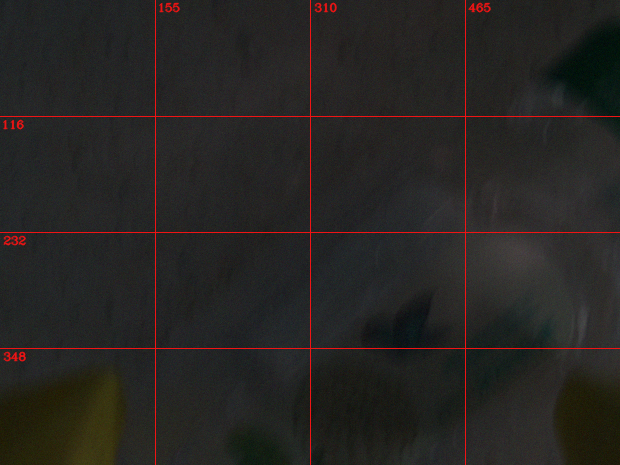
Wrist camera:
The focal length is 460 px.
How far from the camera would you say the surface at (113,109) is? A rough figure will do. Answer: 144mm
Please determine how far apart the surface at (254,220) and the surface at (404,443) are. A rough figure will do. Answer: 78mm
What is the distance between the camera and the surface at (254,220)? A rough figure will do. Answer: 143mm
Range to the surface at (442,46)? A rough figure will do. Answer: 128mm
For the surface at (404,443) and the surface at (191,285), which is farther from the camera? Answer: The surface at (191,285)
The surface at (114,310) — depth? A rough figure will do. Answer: 154mm
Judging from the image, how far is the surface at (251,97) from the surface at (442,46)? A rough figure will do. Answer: 57mm
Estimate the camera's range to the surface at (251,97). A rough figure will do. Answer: 138mm
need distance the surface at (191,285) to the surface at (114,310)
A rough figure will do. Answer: 28mm
